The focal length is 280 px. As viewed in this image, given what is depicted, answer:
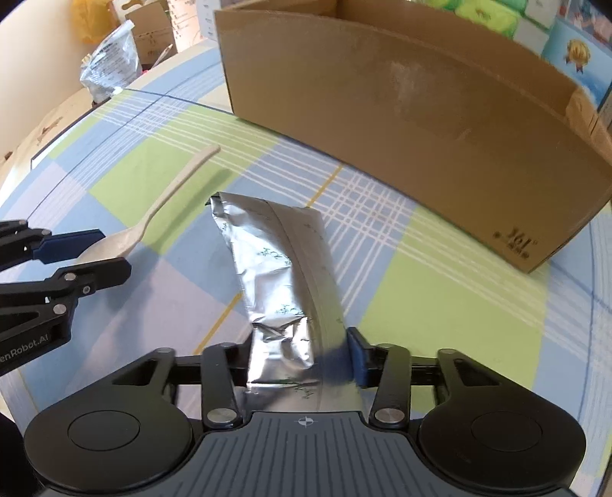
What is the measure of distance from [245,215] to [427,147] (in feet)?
0.432

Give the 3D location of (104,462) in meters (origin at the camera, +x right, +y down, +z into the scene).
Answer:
(-0.038, 0.037, 0.034)

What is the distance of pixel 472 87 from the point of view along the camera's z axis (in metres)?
0.117

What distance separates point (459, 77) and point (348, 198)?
5.06 inches

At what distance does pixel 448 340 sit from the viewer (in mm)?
167

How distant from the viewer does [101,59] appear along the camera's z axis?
0.655m

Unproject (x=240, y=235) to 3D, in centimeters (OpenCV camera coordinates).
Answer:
(-2.8, -1.2, 12.5)

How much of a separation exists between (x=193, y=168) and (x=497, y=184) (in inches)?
8.90

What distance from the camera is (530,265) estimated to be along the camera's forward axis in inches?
7.03

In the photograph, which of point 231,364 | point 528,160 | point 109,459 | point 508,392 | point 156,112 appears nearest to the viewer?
point 109,459

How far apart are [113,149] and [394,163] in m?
0.305

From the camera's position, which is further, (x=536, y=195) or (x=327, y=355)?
(x=536, y=195)

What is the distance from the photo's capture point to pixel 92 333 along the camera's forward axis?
162mm

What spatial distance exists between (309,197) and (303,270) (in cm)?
11.7

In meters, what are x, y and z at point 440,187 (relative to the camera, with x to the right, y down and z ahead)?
(0.100, -0.056, 0.191)

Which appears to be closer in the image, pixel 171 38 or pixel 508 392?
pixel 508 392

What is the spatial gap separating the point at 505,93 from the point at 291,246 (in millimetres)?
143

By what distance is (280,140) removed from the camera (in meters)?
0.259

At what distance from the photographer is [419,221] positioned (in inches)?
8.35

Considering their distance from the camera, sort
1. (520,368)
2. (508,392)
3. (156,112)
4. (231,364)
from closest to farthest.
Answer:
(508,392) → (231,364) → (520,368) → (156,112)

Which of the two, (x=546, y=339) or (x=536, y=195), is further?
(x=546, y=339)

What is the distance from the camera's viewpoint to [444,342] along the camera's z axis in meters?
0.167

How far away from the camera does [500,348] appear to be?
0.163m
